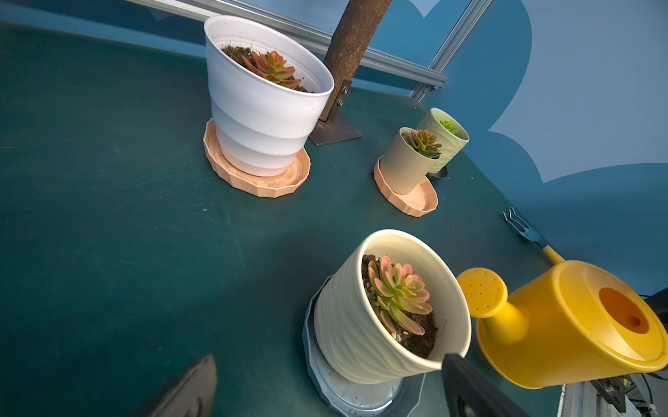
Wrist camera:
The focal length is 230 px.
(1) The spout seen at (482, 293) or point (60, 15), farther from camera? Return JSON.
Solution: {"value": "point (60, 15)"}
(2) Point (224, 272) or the soil seen at (414, 339), farther from camera? Return JSON.
Solution: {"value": "point (224, 272)"}
(3) Point (214, 72) or point (159, 97), farther from camera? Return JSON.
Solution: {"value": "point (159, 97)"}
(4) Point (331, 321) or point (246, 216), farther from camera? Return JSON.
Solution: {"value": "point (246, 216)"}
(5) Please determine how far apart the soil seen at (414, 339) and the spout seen at (482, 293) are. (in cm) A rough figure will do. Return JSON.
Solution: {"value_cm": 10}
(6) Report the depth value at point (183, 36). (in cm) A rough figure will do. Return JSON.
Solution: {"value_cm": 36}
(7) Measure how far point (159, 97) and point (183, 36) are from each other. (in cm) A rough figure will do. Return JSON.
Solution: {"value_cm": 13}
